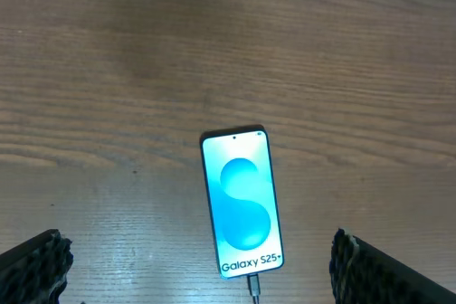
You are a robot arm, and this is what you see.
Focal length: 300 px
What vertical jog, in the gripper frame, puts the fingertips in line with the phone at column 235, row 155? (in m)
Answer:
down: 0.076
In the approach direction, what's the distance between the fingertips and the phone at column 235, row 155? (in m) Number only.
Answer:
0.212
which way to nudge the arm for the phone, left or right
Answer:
right
